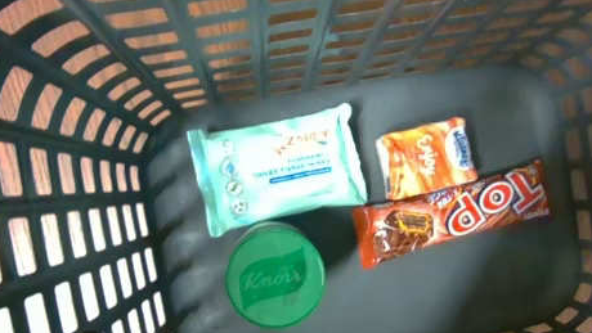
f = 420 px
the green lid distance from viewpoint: 271 mm.
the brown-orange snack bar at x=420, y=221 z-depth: 347 mm.
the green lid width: 63 mm.
